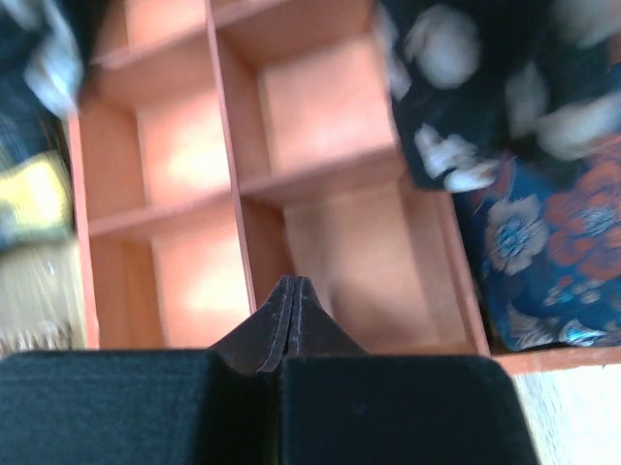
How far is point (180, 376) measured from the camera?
3.3 cm

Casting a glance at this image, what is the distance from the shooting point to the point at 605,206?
0.322ft

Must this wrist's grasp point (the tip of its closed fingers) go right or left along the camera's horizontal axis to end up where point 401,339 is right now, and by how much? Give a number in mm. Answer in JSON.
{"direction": "right", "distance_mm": 49}

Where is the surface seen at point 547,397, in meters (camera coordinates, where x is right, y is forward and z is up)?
(0.104, 0.166, -0.071)

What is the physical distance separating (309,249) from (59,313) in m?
0.175

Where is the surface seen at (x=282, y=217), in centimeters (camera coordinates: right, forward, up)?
(-1.6, 20.5, 1.1)

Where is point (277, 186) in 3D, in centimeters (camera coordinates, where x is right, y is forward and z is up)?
(-1.5, 16.7, 2.2)

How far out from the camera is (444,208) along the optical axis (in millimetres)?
146

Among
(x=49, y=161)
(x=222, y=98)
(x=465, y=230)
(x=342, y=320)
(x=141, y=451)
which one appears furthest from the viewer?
(x=49, y=161)

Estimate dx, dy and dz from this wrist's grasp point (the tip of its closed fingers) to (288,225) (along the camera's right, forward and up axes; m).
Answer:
(-0.007, 0.056, 0.025)

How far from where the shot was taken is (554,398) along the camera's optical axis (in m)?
0.166

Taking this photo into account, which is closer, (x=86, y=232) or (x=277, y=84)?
(x=86, y=232)

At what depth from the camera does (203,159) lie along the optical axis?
0.734ft

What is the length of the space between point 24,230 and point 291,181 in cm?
18.6

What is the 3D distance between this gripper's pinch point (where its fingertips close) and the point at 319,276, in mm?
50

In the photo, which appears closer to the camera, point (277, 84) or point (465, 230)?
point (465, 230)

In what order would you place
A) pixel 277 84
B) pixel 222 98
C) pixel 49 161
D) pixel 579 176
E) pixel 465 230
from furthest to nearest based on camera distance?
pixel 49 161, pixel 277 84, pixel 222 98, pixel 465 230, pixel 579 176

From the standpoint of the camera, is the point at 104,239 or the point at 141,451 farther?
the point at 104,239

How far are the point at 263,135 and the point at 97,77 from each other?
92mm

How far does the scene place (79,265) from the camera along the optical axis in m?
0.245

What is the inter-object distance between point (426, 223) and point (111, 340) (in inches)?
6.48

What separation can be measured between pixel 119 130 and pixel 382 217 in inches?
6.40

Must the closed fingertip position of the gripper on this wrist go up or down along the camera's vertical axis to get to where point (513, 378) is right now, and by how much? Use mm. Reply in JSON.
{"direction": "down", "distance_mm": 45}

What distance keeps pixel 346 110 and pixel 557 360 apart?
148 mm

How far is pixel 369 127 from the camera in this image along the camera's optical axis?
198mm

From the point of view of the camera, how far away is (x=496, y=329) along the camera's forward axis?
0.134 metres

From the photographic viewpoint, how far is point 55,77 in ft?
0.636
